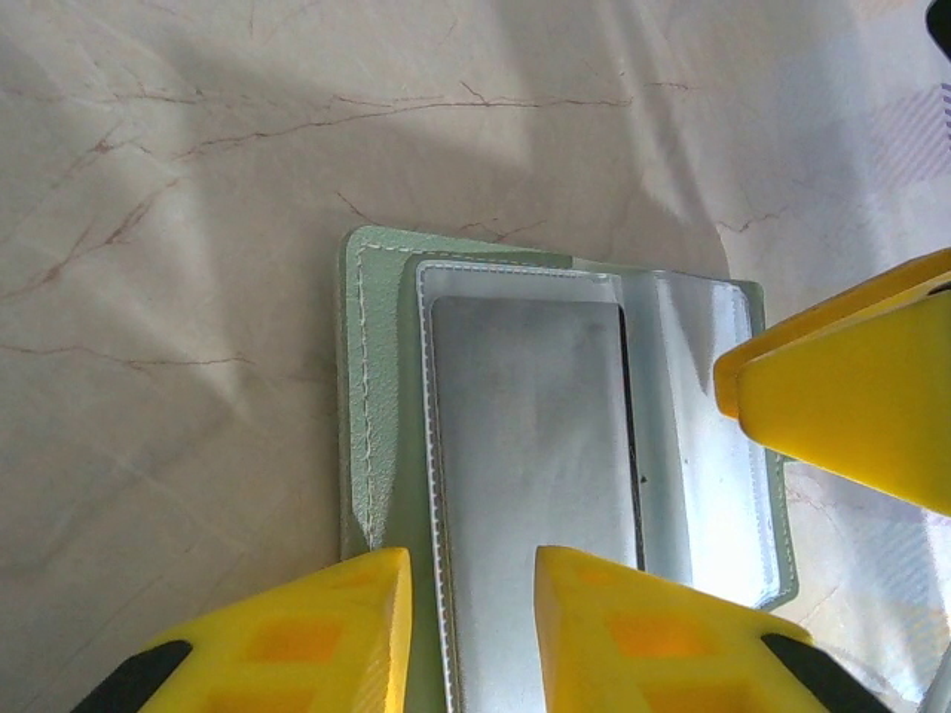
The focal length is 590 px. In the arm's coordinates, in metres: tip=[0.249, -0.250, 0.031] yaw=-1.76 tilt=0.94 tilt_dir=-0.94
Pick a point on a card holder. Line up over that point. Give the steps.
Card holder: pixel (390, 431)
Going straight down, the gripper lands at: (445, 574)
Offset right in the picture ≈ -0.011 m
Offset up in the picture ≈ 0.023 m
Picture right, in the arm's axes = (cos(yaw), sin(yaw)) = (cos(-1.76), sin(-1.76)) = (-0.188, -0.982)
Picture up, in the arm's axes = (-sin(yaw), cos(yaw)) = (0.982, -0.188)
Move = offset right × picture right + offset up × picture up = -0.011 × (-0.188, -0.982) + 0.023 × (0.982, -0.188) = (0.025, 0.006) m
New position = tip + move = (0.249, -0.250) + (0.025, 0.006) = (0.274, -0.244) m
Distance to move = √(0.025² + 0.006²) = 0.026 m
Lined up before the move (within 0.02 m)? 0.026 ≥ 0.02, so no
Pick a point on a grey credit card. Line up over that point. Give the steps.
Grey credit card: pixel (528, 476)
Going straight down, the gripper lands at: (445, 574)
Offset right in the picture ≈ 0.019 m
Offset up in the picture ≈ 0.016 m
Picture right, in the arm's axes = (cos(yaw), sin(yaw)) = (cos(-1.76), sin(-1.76)) = (-0.188, -0.982)
Picture up, in the arm's axes = (-sin(yaw), cos(yaw)) = (0.982, -0.188)
Move = offset right × picture right + offset up × picture up = 0.019 × (-0.188, -0.982) + 0.016 × (0.982, -0.188) = (0.012, -0.022) m
New position = tip + move = (0.249, -0.250) + (0.012, -0.022) = (0.261, -0.272) m
Distance to move = √(0.012² + (-0.022)²) = 0.025 m
Lined up before the move (within 0.02 m)? 0.025 ≥ 0.02, so no
